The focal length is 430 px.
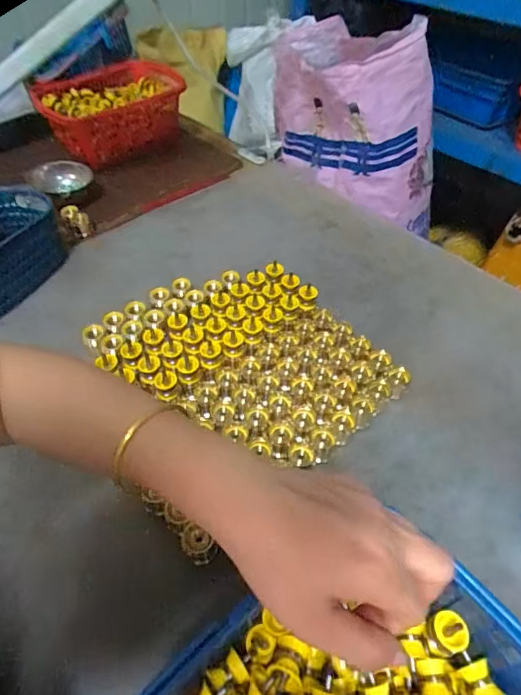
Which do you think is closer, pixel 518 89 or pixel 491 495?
pixel 491 495

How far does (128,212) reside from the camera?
78.7cm

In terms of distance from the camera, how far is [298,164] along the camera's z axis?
35.26 inches

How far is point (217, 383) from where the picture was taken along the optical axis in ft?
1.678

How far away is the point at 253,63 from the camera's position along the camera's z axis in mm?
1135

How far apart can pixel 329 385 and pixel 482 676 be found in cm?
29.0

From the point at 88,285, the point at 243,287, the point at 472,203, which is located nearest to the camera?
the point at 243,287

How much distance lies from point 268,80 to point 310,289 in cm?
85.5

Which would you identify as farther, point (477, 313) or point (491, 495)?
point (477, 313)

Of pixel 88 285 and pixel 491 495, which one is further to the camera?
pixel 88 285

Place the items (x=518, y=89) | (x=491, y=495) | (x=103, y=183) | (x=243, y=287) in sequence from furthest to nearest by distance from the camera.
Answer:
(x=518, y=89), (x=103, y=183), (x=243, y=287), (x=491, y=495)

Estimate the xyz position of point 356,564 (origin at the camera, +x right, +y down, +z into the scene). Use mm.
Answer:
(45, 102, 204)

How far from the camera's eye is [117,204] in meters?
0.787

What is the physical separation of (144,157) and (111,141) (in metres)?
0.066

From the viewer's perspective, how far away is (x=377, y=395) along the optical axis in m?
0.506

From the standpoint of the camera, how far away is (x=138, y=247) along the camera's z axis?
2.309ft

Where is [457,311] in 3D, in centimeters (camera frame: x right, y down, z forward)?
(28.4, -5.1, 62.5)

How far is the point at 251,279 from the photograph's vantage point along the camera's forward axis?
592 millimetres

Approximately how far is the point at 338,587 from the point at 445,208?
1566 mm

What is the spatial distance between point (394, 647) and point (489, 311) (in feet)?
1.695

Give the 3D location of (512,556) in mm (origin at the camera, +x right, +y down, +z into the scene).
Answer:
(240, 200, 415)

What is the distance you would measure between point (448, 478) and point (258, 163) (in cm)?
72.9

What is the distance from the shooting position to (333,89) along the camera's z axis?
72.7 centimetres
